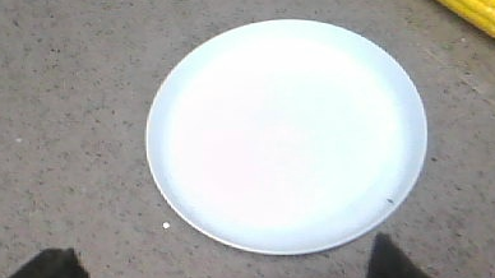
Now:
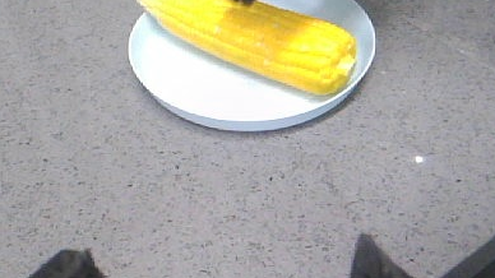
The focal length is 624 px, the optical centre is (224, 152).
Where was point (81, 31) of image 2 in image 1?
[89, 102]
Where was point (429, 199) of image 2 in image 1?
out of view
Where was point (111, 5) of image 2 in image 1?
[120, 61]
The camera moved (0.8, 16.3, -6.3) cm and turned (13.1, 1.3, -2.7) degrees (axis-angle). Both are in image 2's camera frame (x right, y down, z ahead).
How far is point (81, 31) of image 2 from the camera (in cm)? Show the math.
In image 1: (89, 102)
Lens distortion: small
Without the rotation = (89, 102) rotated by (-13.1, -1.3, 2.7) degrees = (72, 239)
Disparity in y = 239 − 31 = 208 px
Pixels from centre = 239 − 152 = 87 px
Depth = (focal length × move down − pixels from centre × move ahead) ÷ disparity = (624 × 16.3 − 87 × (-6.3)) ÷ 208 = (10171.2 − (-548.1)) ÷ 208 = 10719.3 ÷ 208 = 51.5 cm
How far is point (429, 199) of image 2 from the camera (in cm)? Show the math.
In image 1: out of view, so can't triangulate
Estimated depth ≈ 37.8 cm
